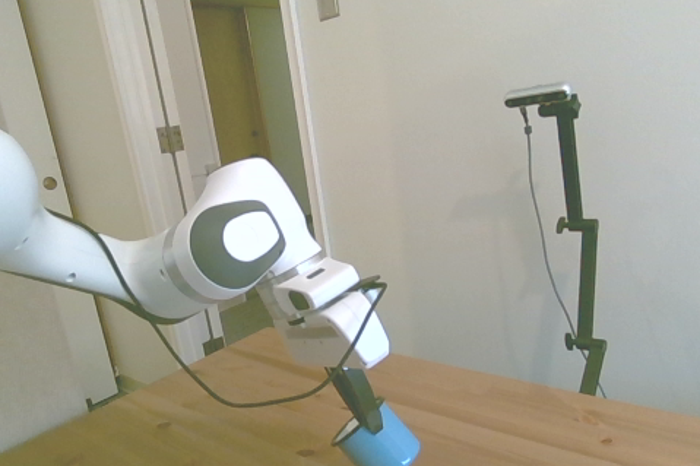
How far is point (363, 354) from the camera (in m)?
0.583
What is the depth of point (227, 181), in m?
0.601
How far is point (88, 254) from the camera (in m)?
0.567
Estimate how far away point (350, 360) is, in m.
0.612
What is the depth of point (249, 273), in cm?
55.7
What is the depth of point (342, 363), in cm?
63.2
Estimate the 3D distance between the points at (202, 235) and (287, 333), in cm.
23.0
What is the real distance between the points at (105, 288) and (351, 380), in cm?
28.0
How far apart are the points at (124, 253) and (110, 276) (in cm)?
3.3
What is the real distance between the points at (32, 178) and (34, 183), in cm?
0.4
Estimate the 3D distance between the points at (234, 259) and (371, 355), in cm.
16.8
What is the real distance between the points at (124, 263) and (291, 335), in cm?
22.0
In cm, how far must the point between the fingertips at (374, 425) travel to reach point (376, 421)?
1.2
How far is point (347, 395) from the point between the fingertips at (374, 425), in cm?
5.1
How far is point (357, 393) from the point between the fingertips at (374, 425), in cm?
5.5
